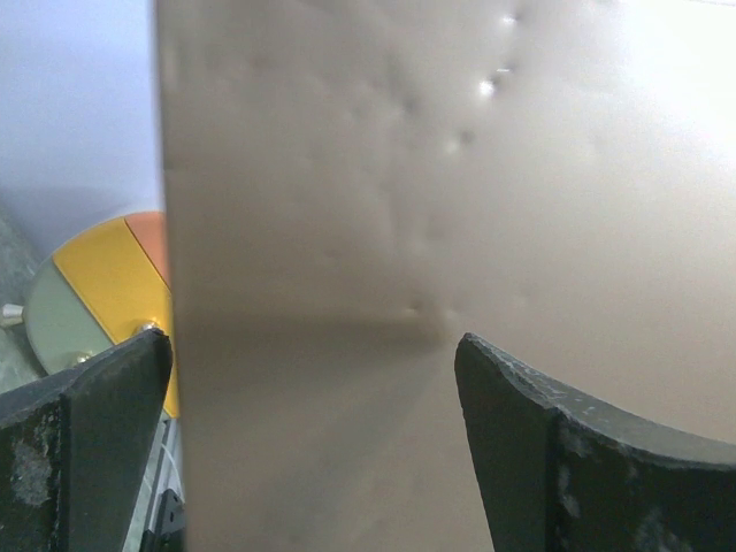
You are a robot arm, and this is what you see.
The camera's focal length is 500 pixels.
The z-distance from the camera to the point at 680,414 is 0.18 m.
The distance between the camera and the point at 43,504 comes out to 0.08 m.
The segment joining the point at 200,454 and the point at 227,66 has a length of 0.12 m.
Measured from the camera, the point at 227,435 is 0.15 m away.
